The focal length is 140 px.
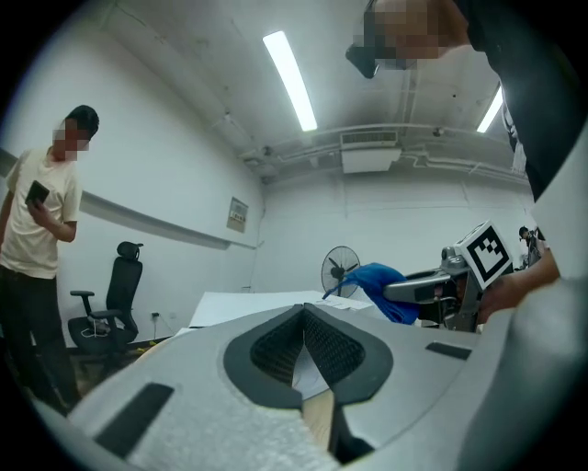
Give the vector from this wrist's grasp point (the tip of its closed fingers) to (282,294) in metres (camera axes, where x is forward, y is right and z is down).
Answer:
(0.373, -0.064, 0.163)

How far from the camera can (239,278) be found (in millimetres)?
2353

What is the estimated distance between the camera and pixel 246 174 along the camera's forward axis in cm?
255.9

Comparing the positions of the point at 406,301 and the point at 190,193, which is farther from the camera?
the point at 190,193

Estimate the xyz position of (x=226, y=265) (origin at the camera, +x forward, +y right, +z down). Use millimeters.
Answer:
(2115, -1175, 492)

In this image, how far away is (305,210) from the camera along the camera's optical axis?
8.891 ft

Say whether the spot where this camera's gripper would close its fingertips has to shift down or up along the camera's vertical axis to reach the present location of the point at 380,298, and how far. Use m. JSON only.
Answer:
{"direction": "down", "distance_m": 0.037}

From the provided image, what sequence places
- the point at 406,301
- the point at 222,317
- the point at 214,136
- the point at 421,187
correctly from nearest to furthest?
the point at 406,301, the point at 222,317, the point at 214,136, the point at 421,187

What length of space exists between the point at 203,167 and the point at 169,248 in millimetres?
1193

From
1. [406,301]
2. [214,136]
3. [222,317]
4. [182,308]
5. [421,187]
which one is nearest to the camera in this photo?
[406,301]

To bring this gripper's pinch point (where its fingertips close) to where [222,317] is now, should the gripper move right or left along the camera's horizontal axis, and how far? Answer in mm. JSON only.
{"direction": "left", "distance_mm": 145}

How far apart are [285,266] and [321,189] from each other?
1677 millimetres

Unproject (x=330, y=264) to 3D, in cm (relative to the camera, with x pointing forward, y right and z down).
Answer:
(197.2, 47.1, 42.2)

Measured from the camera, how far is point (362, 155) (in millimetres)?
1979

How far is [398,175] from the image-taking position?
2.262 meters

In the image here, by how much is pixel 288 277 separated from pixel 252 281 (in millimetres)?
802

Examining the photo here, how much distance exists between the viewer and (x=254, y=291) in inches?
101.55

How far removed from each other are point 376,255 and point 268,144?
252.1 centimetres

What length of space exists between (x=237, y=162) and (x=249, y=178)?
1.377 feet

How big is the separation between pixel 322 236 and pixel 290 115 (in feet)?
6.805

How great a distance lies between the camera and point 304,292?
0.541m

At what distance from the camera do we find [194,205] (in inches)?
61.74

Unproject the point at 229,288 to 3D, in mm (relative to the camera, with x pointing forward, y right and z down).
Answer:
(2117, -1154, 889)

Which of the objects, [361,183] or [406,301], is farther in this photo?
[361,183]

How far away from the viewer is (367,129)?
1.689 m

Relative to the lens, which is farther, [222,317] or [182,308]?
[182,308]

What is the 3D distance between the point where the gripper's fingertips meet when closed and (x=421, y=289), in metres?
0.149
